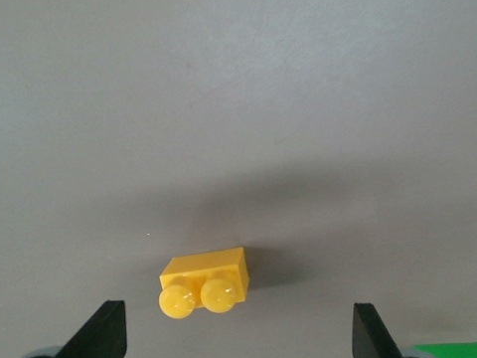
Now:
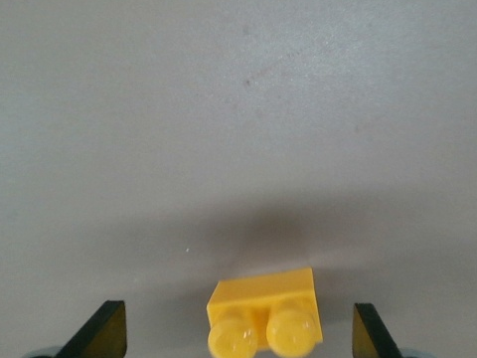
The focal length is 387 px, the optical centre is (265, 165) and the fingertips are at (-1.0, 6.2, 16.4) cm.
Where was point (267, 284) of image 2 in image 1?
[207, 260]
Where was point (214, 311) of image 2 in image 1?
[165, 279]
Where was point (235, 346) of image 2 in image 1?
[177, 304]
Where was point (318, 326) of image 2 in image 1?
[240, 290]
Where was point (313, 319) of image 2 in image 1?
[235, 286]
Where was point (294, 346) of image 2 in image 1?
[219, 304]
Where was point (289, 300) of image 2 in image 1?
[219, 272]
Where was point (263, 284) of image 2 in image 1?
[204, 260]
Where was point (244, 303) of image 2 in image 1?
[187, 274]
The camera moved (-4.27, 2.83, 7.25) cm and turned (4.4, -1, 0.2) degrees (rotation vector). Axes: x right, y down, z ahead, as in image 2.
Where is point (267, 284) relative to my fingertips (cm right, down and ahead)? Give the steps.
In image 1: (207, 260)
Lens distortion: small
Corrected for the turn = (207, 260) rotated by (-4.4, 1, -0.2) degrees = (213, 292)
Parallax in x = 213 − 267 = -54 px
Pixels from centre = 213 − 265 = -52 px
Depth = (focal length × move right − pixels from centre × move ahead) / parallax = (387 × (-4.27) − (-52) × 7.25) / (-54) = (-1652.49 − (-377)) / (-54) = -1275.49 / (-54) = 23.6 cm
Right of the camera = (x − centre x) × depth / focal length = (267 − 265) × 23.6 / 387 = 0.1 cm
Down from the camera = (y − centre y) × depth / focal length = (284 − 165) × 23.6 / 387 = 7.3 cm
Offset = (right, down, depth) − fingertips = (0.1, 7.3, 23.6) − (-1.0, 6.2, 16.4) = (1.1, 1.1, 7.2) cm
Would closing now pinch that exact spot? no
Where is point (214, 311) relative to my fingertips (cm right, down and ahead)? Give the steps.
In image 1: (165, 279)
Lens distortion: small
Corrected for the turn = (165, 279) rotated by (-4.4, 1, -0.2) degrees = (170, 312)
Parallax in x = 170 − 214 = -44 px
Pixels from centre = 170 − 265 = -95 px
Depth = (focal length × move right − pixels from centre × move ahead) / parallax = (387 × (-4.27) − (-95) × 7.25) / (-44) = (-1652.49 − (-688.75)) / (-44) = -963.74 / (-44) = 21.9 cm
Right of the camera = (x − centre x) × depth / focal length = (214 − 265) × 21.9 / 387 = -2.9 cm
Down from the camera = (y − centre y) × depth / focal length = (311 − 165) × 21.9 / 387 = 8.3 cm
Offset = (right, down, depth) − fingertips = (-2.9, 8.3, 21.9) − (-1.0, 6.2, 16.4) = (-1.9, 2.1, 5.5) cm
Would closing now pinch that exact spot? no
